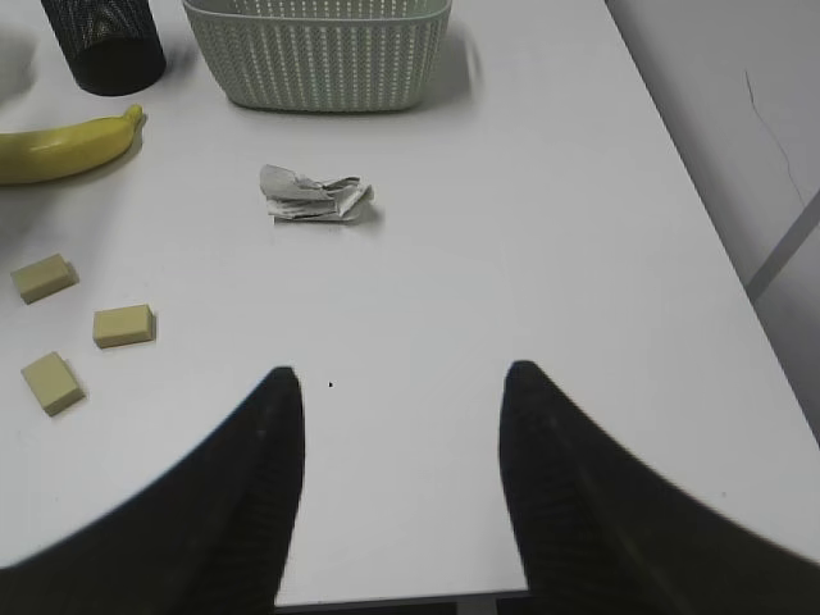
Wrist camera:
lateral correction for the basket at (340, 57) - Left by 4 cm.
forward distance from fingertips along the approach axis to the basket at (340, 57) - 39 cm.
